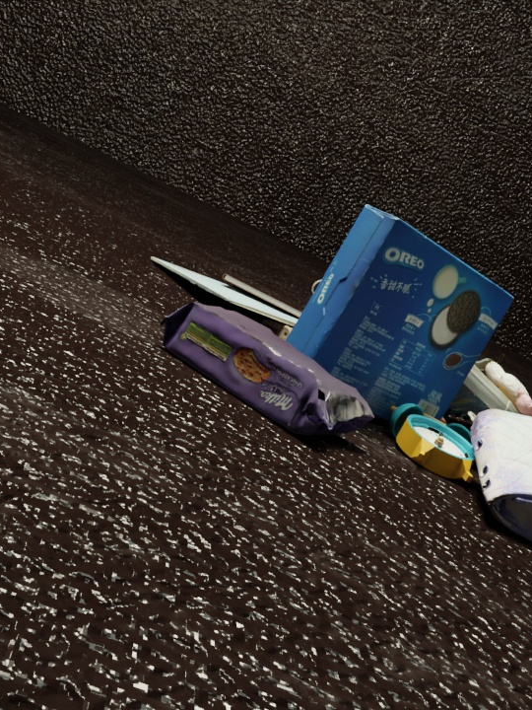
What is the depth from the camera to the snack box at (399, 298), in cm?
99.4
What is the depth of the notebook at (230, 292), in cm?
128.5
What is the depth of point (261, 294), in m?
1.40
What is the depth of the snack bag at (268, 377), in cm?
86.1
